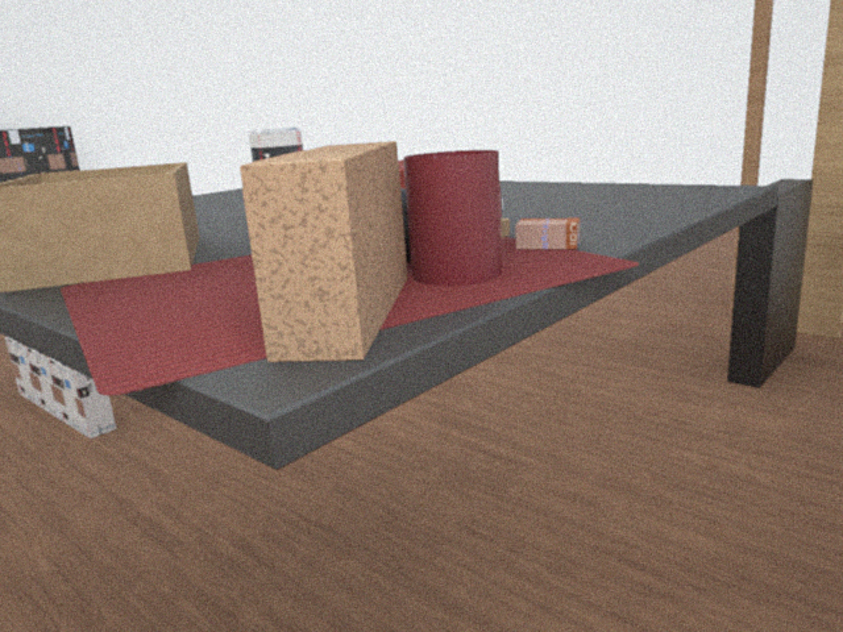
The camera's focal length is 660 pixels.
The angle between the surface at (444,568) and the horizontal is 0°.
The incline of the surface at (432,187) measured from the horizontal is 90°.
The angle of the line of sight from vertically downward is 73°.
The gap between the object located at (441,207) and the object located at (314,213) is 0.4 cm.
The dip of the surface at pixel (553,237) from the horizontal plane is 90°.
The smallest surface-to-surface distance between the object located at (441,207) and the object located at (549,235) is 4.1 cm.
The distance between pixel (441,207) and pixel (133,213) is 30.1 cm.
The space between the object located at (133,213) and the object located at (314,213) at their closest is 17.7 cm.
